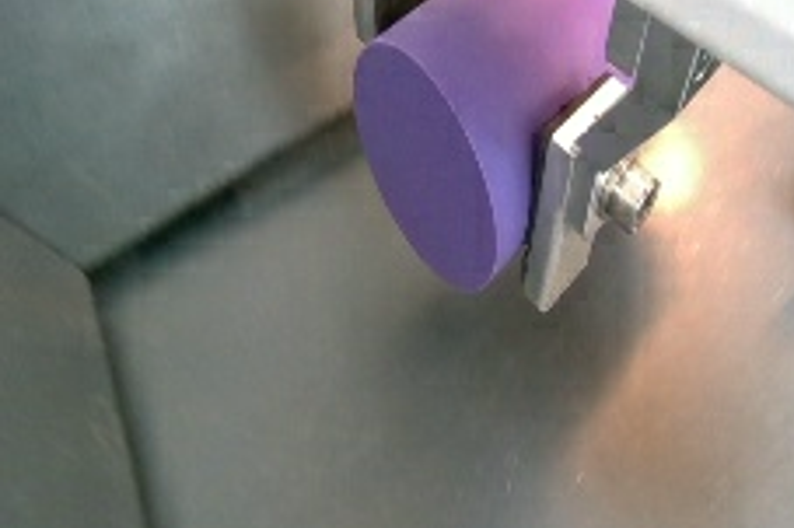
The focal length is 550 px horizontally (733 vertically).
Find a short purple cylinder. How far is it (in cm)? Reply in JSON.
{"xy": [452, 103], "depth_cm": 11.6}
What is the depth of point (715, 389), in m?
0.154
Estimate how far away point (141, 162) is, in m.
0.183
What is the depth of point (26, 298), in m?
0.154
